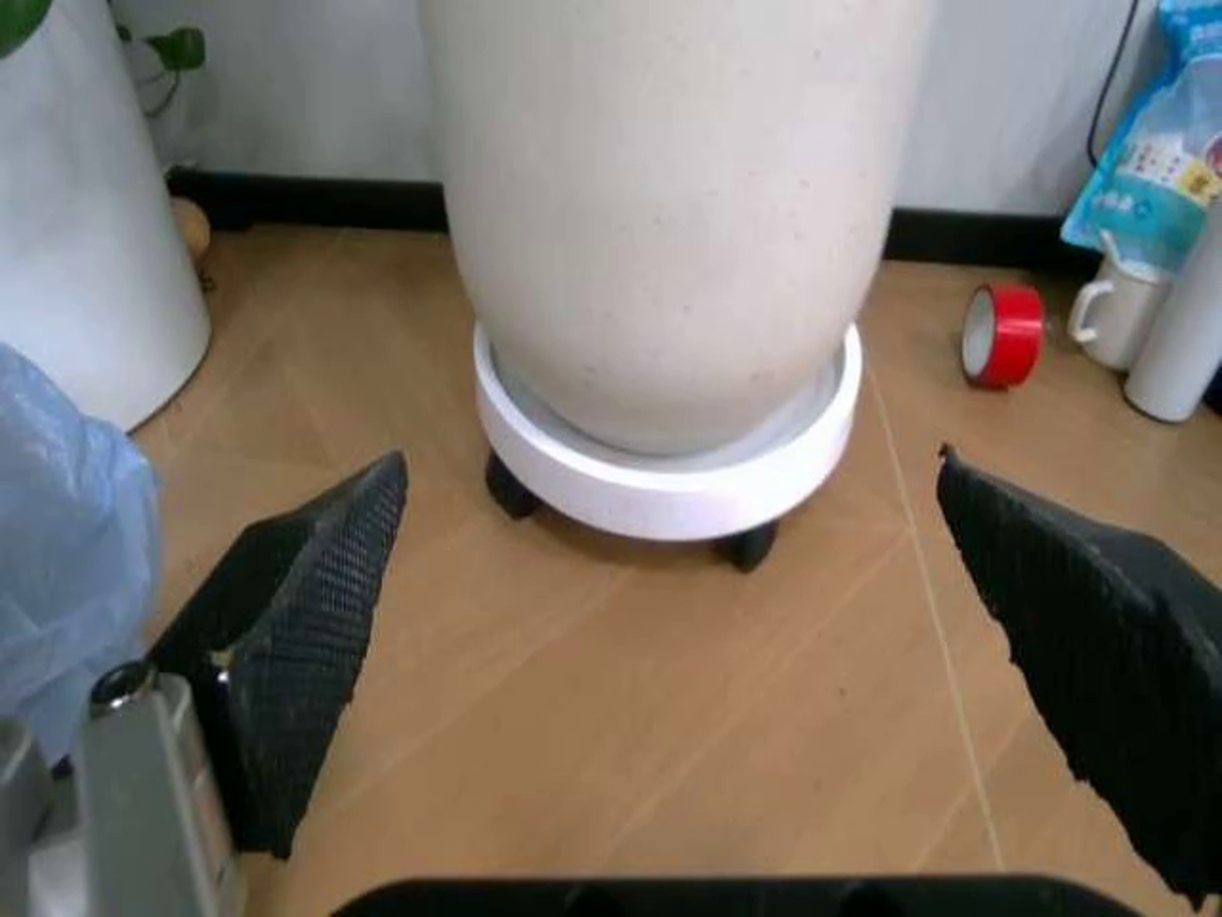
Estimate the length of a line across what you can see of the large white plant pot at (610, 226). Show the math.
Real span: about 32.9 cm
Edge pixels: (453, 226), (884, 226)
Apparent span = 884 - 453 = 431 px
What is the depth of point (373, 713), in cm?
50.3
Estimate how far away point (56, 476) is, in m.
0.254
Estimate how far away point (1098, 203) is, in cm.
73.8
